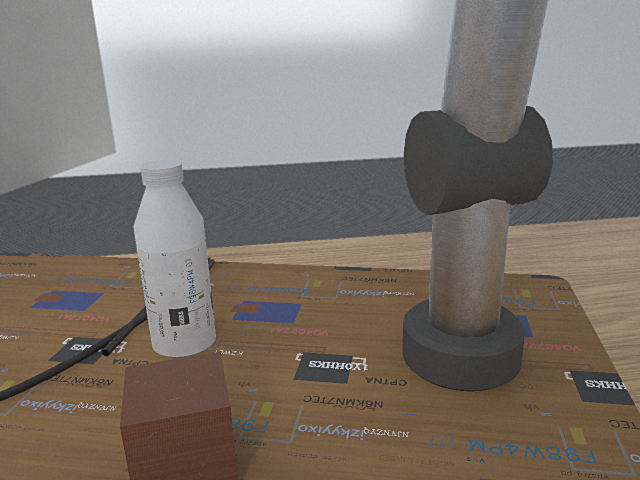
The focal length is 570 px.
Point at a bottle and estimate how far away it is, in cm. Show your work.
Location: (173, 263)
Edge pixels: (139, 262), (206, 253)
Span in the image = sqrt((206 - 139)**2 + (262 - 253)**2) = 68 px
Actual span ~ 5.0 cm
Distance from the camera = focal length * actual span / span in the image = 570 * 5.0 / 68 = 41.9 cm
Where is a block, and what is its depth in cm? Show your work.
Location: (178, 420)
Edge pixels: (120, 426), (231, 415)
Span in the image = sqrt((231 - 120)**2 + (426 - 415)**2) = 112 px
Actual span ~ 5.7 cm
Distance from the camera = focal length * actual span / span in the image = 570 * 5.7 / 112 = 29.0 cm
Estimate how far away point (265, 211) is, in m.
3.70
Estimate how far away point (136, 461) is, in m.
0.30
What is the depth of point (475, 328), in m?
0.40
